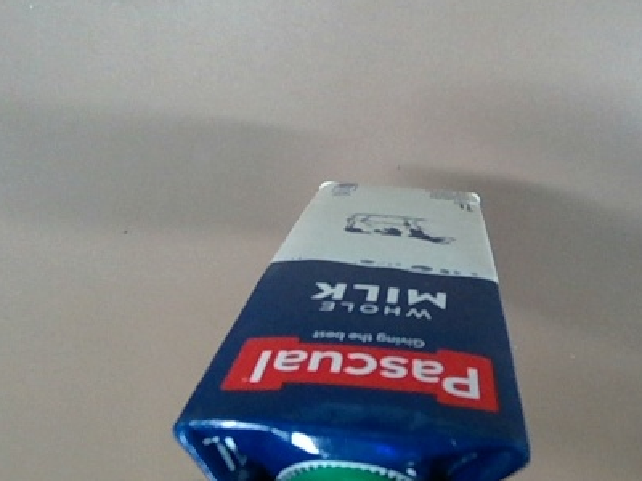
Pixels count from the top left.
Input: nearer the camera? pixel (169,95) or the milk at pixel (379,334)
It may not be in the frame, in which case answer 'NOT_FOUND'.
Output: milk at pixel (379,334)
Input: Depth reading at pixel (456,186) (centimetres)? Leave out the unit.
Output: 43.9
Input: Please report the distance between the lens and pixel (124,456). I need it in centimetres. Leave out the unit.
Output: 54.4
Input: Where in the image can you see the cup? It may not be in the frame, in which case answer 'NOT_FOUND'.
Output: NOT_FOUND
